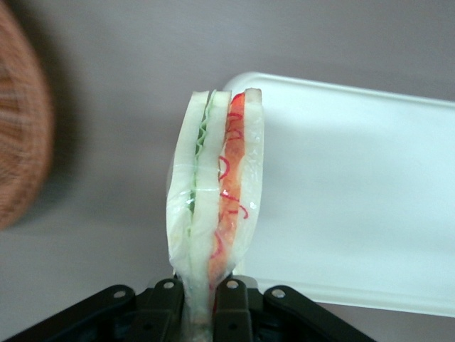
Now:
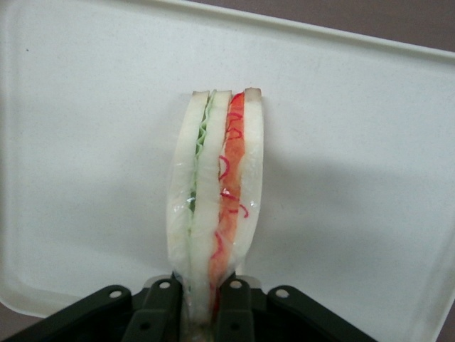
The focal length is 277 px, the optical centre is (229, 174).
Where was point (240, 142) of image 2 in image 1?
moved
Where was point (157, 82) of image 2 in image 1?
[333, 136]
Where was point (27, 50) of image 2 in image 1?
hidden
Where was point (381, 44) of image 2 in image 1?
out of view
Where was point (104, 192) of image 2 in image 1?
[287, 209]
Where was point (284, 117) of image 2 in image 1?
[415, 155]
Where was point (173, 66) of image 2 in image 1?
[345, 126]
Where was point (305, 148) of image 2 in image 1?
[426, 174]
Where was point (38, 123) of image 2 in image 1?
hidden
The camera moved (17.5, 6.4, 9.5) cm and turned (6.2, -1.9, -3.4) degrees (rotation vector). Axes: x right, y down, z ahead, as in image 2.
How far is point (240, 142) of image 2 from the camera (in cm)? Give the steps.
Match in image 1: it moved, so can't triangulate
Estimated depth: about 14.5 cm
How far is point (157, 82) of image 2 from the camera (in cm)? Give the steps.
Match in image 1: (333, 136)
Lens distortion: small
Corrected for the turn = (333, 136) rotated by (-6.2, 1.9, 3.4) degrees = (344, 172)
Disparity in x = 344 - 157 = 187 px
Pixels from centre = 344 - 229 = 115 px
Depth = (focal length * move right - pixels from centre * move ahead) / disparity = (277 * 17.5 - 115 * 9.5) / 187 = (4847.5 - 1092.5) / 187 = 3755 / 187 = 20.1 cm
